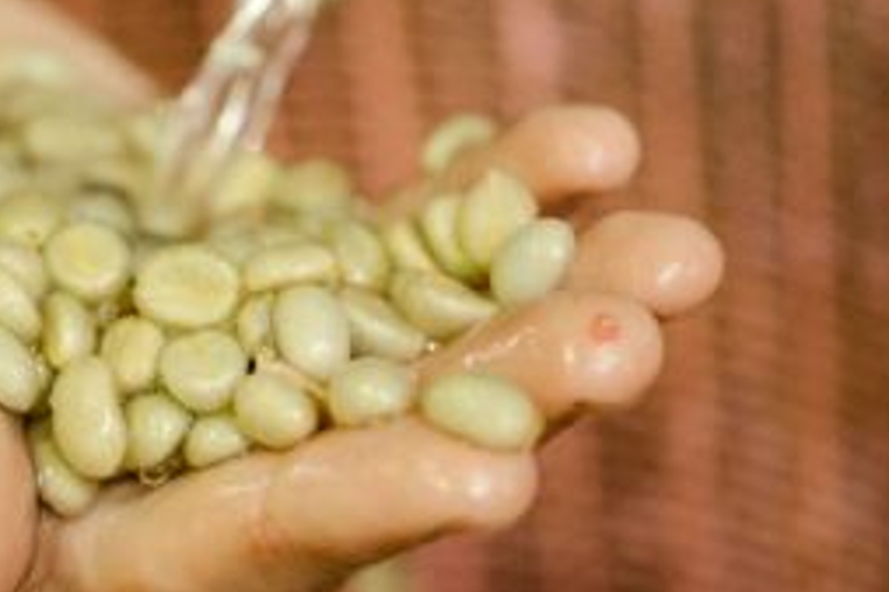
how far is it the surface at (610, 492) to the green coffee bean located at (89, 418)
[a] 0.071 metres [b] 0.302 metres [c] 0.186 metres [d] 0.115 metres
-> c
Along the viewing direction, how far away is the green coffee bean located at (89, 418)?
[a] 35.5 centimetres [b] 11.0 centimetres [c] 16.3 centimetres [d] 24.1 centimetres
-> a
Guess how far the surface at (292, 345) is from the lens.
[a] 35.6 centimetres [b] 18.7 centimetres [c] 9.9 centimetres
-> a
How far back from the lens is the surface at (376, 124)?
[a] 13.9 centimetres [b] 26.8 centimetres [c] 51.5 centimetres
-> c
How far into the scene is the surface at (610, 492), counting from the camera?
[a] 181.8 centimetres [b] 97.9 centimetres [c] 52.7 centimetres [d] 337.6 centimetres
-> c
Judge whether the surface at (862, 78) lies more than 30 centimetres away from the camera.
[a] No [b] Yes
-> b
